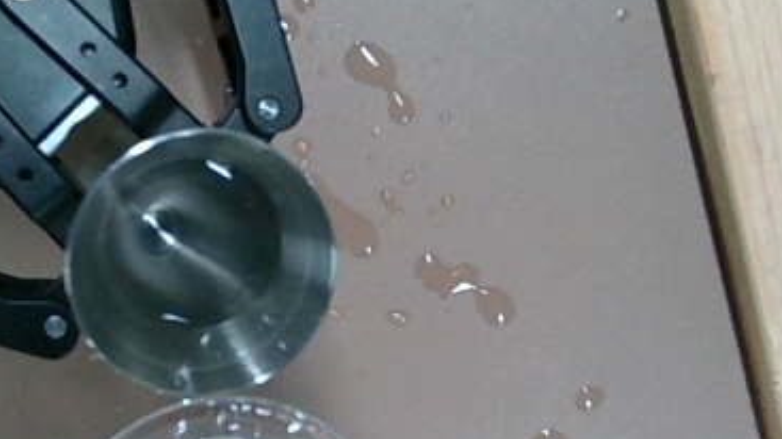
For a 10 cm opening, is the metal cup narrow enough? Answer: yes
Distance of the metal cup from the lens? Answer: 14.0 cm
